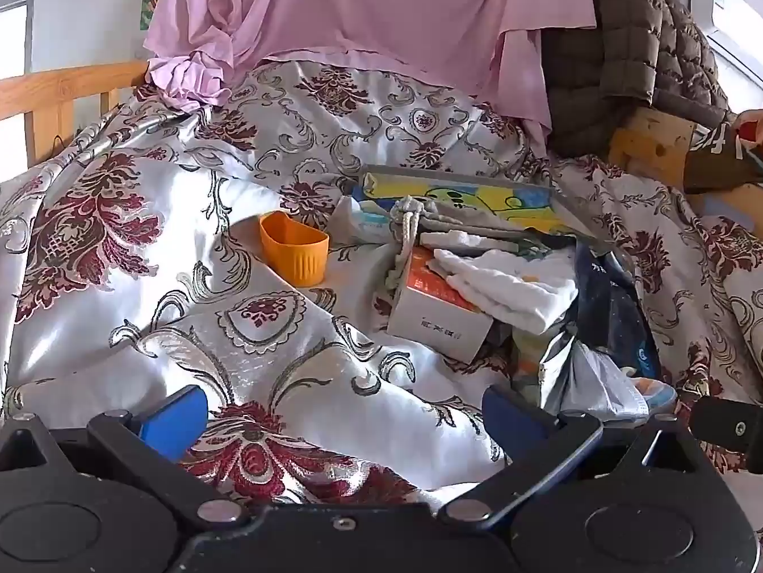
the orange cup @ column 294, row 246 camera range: 35.6 cm.
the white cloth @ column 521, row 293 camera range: 29.9 cm.
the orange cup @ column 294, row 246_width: 6.5 cm.
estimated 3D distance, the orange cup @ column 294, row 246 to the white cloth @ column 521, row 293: 18.8 cm.
